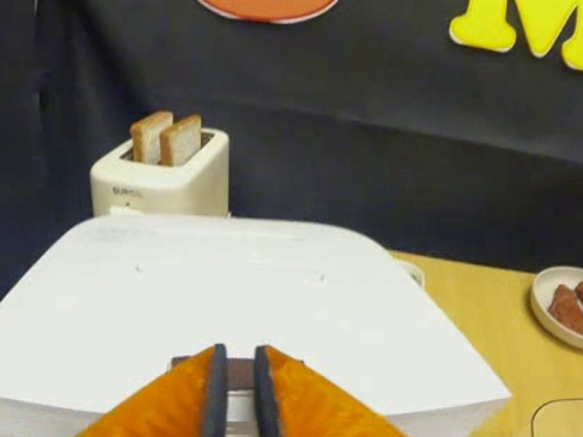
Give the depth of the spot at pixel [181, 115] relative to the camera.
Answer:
The camera is 71.1 cm from the spot at pixel [181, 115].
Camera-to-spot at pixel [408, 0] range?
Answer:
The spot at pixel [408, 0] sits about 60.4 cm away.
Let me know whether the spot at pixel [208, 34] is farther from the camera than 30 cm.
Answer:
yes
